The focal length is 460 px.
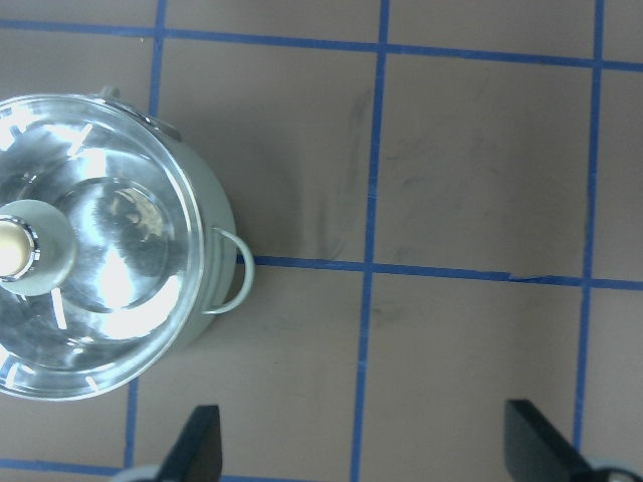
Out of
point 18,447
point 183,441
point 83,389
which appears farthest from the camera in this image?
point 18,447

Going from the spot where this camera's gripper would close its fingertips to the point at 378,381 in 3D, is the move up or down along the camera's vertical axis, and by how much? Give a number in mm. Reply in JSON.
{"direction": "down", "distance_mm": 95}

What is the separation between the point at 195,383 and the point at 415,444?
247 mm

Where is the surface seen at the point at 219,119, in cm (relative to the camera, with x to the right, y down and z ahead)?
(-11.7, -12.8, 50.2)

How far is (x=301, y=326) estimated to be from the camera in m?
0.501

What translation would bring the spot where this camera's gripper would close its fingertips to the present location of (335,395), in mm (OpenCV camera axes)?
(-3, 110, 342)

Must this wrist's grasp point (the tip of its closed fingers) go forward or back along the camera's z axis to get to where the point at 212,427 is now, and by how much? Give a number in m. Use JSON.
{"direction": "back", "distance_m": 0.026}

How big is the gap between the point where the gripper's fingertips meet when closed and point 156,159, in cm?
28.2

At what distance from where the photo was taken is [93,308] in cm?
44.4

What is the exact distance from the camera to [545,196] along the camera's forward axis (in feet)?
1.652

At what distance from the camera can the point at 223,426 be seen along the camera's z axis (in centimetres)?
50.1

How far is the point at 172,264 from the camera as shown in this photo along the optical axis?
0.456m

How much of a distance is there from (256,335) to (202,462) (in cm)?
38.3

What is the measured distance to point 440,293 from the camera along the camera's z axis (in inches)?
19.78

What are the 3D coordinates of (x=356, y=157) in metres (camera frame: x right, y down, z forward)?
(0.031, -0.088, 0.502)

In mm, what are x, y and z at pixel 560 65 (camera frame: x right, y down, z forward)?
(253, -188, 504)

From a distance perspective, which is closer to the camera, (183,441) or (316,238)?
(183,441)

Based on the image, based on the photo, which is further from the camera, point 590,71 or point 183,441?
point 590,71

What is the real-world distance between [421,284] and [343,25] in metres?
0.293

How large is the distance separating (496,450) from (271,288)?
300 millimetres

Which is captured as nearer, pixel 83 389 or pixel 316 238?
pixel 83 389

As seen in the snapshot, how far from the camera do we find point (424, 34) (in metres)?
0.503

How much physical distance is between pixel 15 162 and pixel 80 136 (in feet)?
0.210

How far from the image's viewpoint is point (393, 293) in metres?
0.502

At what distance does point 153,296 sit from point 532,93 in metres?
0.449

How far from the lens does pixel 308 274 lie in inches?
19.75

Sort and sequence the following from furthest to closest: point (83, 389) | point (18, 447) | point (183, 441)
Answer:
point (18, 447) > point (83, 389) > point (183, 441)
